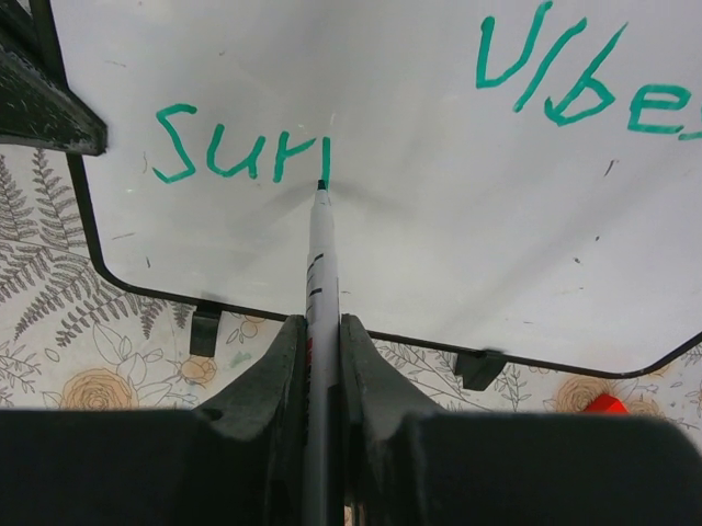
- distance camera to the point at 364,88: 148 millimetres
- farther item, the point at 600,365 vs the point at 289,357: The point at 600,365
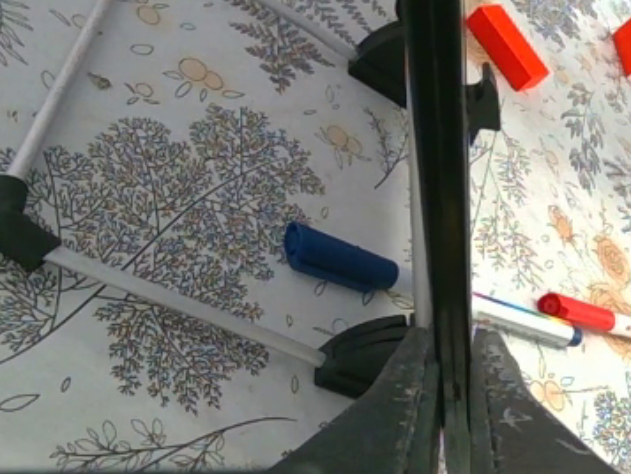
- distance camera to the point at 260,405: 224 millimetres
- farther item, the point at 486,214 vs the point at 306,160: The point at 486,214
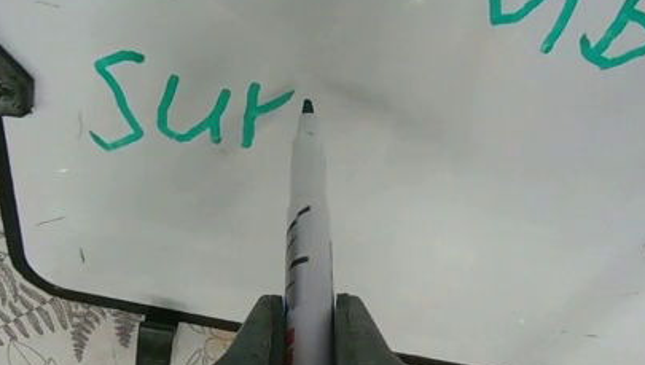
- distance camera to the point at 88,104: 197 millimetres
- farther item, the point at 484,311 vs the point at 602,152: The point at 484,311
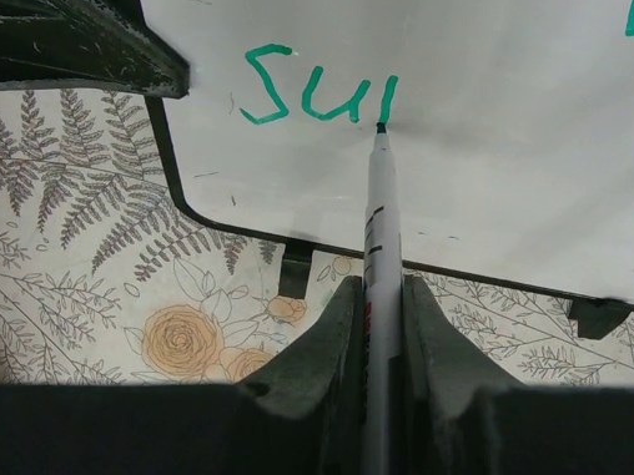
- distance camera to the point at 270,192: 219 millimetres
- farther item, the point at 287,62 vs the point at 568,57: The point at 287,62
